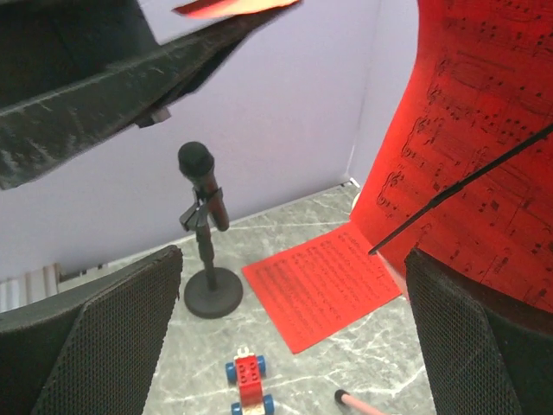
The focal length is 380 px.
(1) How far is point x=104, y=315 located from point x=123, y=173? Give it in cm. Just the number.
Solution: 66.5
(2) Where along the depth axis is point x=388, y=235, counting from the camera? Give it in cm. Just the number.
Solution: 23.5
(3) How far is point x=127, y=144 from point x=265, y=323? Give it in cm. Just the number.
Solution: 40.2
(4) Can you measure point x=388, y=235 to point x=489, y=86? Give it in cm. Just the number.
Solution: 10.3
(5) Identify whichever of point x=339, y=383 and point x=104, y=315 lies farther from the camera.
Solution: point x=339, y=383
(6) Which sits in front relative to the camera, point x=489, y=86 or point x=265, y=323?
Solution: point x=489, y=86
